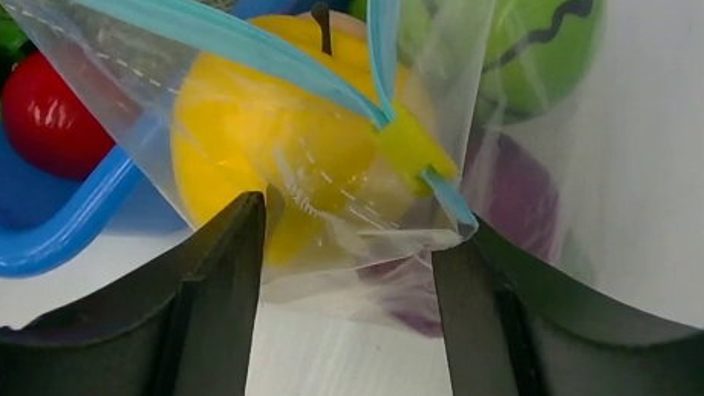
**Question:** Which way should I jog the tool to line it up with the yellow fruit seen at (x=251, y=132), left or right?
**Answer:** Should be left.

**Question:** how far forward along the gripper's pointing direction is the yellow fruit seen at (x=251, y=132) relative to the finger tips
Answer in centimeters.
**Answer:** That'd be 0.8 centimetres.

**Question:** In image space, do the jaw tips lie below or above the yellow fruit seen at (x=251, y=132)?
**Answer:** In the photo, the jaw tips are below the yellow fruit seen at (x=251, y=132).

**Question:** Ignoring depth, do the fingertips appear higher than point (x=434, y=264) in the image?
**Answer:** Yes.

